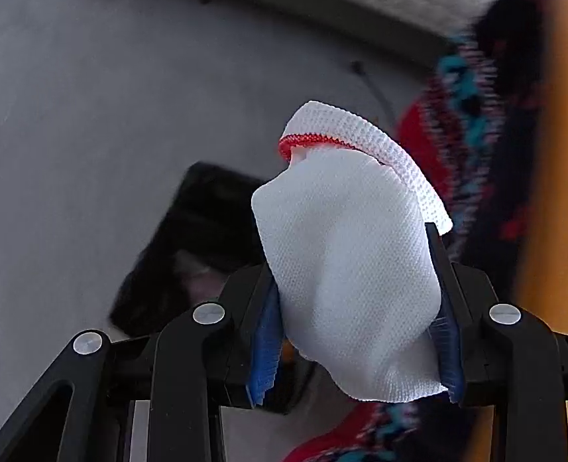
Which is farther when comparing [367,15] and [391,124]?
[391,124]

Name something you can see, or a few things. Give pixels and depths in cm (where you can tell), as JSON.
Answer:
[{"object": "black bin", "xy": [199, 234], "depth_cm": 76.6}, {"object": "white mesh sock", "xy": [348, 267]}]

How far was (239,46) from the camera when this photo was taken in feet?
3.738

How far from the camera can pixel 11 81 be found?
1104 mm

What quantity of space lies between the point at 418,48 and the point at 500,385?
38.79 inches

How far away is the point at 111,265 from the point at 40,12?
110.5 cm

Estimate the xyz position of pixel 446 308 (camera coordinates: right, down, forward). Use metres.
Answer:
(0.034, 0.018, 0.082)

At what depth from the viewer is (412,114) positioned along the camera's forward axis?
77.4 centimetres

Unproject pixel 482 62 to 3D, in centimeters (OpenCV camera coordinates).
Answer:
(30.1, -25.2, 53.4)

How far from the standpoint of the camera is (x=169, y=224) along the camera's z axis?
0.700 meters

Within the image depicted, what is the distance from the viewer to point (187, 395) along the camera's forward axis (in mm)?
66

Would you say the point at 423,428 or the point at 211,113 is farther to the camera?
the point at 211,113

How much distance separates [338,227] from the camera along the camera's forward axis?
92 mm

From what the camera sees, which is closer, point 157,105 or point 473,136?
point 473,136

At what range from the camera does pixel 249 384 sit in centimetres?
7.3

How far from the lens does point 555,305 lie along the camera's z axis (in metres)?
0.168

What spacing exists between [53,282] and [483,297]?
99.2 cm

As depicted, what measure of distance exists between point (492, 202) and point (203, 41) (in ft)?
3.430
